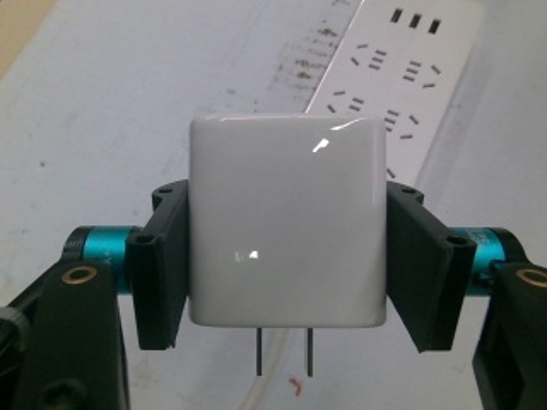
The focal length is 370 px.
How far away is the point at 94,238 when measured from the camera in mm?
84

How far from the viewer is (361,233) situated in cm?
9.2

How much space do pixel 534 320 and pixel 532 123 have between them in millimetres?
269

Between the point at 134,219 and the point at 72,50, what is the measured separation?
7.18 inches

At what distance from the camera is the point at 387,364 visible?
240 mm

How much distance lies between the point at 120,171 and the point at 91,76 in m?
0.102

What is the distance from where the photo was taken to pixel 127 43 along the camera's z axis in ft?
1.082

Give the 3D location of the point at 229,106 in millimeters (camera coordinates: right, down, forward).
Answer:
(-36, -80, 302)

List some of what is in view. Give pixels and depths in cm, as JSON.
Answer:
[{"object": "white square plug adapter", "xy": [286, 221], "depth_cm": 9.1}, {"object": "power strip", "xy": [399, 72], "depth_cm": 26.6}]

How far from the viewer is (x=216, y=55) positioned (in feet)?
1.041

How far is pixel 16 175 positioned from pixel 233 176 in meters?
0.300

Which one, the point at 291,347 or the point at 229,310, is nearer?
the point at 229,310

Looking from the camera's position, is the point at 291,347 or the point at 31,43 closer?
the point at 291,347

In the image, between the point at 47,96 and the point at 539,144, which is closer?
the point at 539,144

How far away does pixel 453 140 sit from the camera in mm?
278

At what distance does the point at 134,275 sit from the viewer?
74mm

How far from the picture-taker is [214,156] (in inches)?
3.59

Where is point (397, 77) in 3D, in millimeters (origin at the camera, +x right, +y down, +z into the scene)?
(86, -89, 265)
